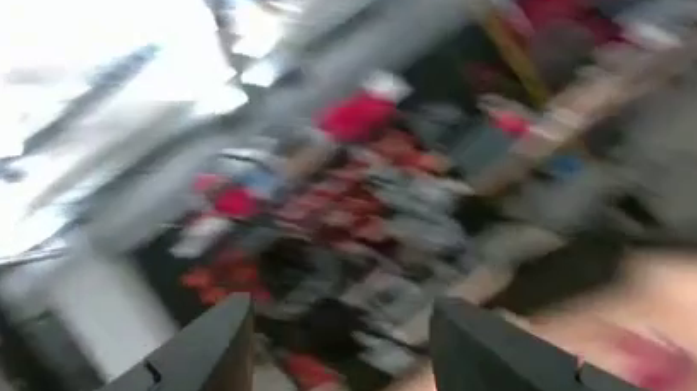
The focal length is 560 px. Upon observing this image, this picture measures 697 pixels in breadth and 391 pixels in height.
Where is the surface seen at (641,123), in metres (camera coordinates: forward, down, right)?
(3.771, -0.456, 1.868)

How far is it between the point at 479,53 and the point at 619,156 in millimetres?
1137

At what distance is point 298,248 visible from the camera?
61.7 cm

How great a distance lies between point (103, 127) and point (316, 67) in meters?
1.402

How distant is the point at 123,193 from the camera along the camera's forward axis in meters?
3.423

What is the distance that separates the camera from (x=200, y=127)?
3420mm

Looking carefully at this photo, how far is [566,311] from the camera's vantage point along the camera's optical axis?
0.661 m

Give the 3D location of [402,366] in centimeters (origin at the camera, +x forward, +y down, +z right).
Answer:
(75.8, 23.5, 7.2)

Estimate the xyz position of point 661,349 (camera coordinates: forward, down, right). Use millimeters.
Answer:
(478, 128, 257)

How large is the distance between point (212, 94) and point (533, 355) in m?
3.499

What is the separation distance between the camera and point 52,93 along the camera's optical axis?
3.027m

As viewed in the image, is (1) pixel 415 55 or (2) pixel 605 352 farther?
(1) pixel 415 55

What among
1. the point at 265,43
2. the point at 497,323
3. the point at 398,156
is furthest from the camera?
the point at 265,43

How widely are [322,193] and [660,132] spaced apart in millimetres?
2507

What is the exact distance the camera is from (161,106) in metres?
3.382

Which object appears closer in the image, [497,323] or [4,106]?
[497,323]

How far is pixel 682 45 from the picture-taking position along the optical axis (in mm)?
2550

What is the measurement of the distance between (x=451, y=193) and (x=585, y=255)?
5.561 feet

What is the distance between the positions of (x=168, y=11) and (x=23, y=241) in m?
1.777

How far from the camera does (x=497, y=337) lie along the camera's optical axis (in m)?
0.085

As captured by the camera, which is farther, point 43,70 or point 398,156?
point 43,70

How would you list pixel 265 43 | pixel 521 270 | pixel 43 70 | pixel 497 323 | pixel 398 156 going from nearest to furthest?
pixel 497 323 < pixel 521 270 < pixel 398 156 < pixel 43 70 < pixel 265 43

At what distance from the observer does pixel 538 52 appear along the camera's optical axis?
141.26 inches
